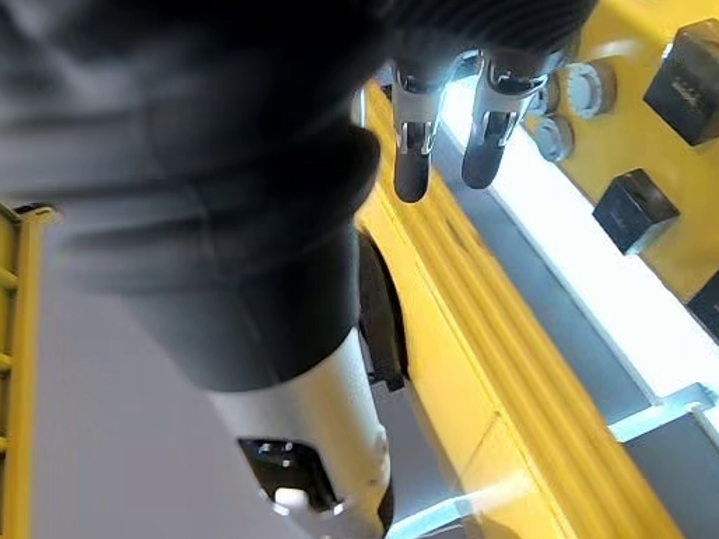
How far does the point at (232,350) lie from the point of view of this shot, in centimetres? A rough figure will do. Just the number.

7

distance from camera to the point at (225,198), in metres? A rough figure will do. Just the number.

0.05

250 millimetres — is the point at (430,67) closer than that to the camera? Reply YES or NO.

YES.

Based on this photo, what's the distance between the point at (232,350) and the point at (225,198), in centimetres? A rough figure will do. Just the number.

3

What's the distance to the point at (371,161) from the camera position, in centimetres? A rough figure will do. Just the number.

6

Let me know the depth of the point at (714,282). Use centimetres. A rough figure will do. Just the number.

56

